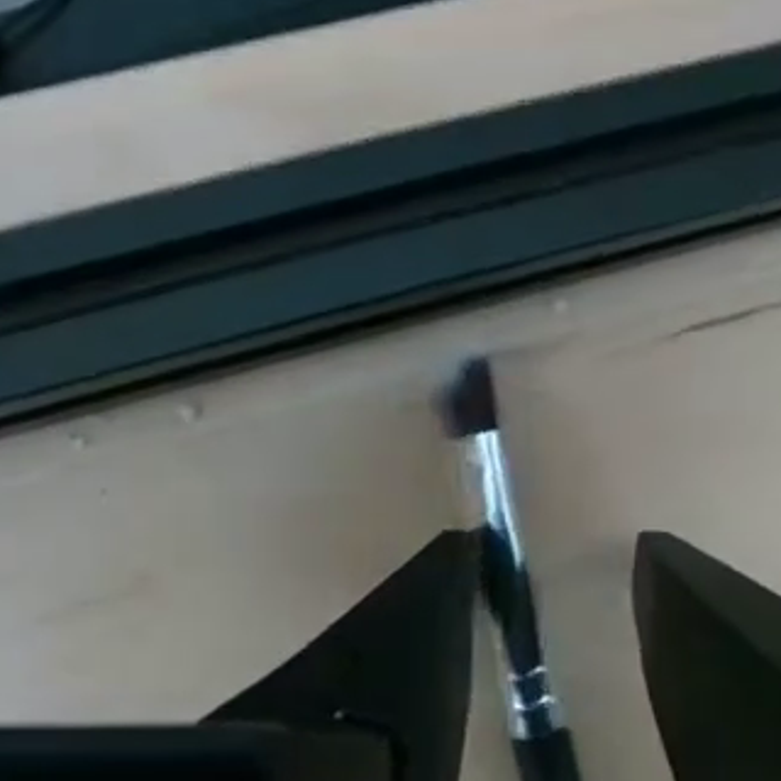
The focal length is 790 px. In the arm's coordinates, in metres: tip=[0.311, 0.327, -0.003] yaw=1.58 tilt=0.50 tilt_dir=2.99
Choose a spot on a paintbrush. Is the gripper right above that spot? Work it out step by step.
Paintbrush: at (503, 535)
Where the gripper would land: (562, 570)
Gap right in the picture ≈ -0.008 m
Gap up in the picture ≈ 0.004 m
Picture right, in the arm's axes = (cos(yaw), sin(yaw)) = (cos(1.58), sin(1.58)) = (-0.009, 1.000)
Picture up, in the arm's axes = (-sin(yaw), cos(yaw)) = (-1.000, -0.009)
Move = gap right × picture right + gap up × picture up = -0.008 × (-0.009, 1.000) + 0.004 × (-1.000, -0.009) = (-0.004, -0.008) m
New position = tip + move = (0.311, 0.327) + (-0.004, -0.008) = (0.307, 0.319) m
Distance to move = √((-0.004)² + (-0.008)²) = 0.009 m
Lined up (within 0.02 m)? 0.009 < 0.02, so yes
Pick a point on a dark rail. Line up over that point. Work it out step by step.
Dark rail: at (438, 218)
Where the gripper would land: (562, 570)
Gap right in the picture ≈ -0.018 m
Gap up in the picture ≈ 0.044 m
Picture right, in the arm's axes = (cos(yaw), sin(yaw)) = (cos(1.58), sin(1.58)) = (-0.009, 1.000)
Picture up, in the arm's axes = (-sin(yaw), cos(yaw)) = (-1.000, -0.009)
Move = gap right × picture right + gap up × picture up = -0.018 × (-0.009, 1.000) + 0.044 × (-1.000, -0.009) = (-0.044, -0.018) m
New position = tip + move = (0.311, 0.327) + (-0.044, -0.018) = (0.267, 0.309) m
Distance to move = √((-0.044)² + (-0.018)²) = 0.048 m
Lined up to begin with (within 0.02 m)? 0.048 ≥ 0.02, so no
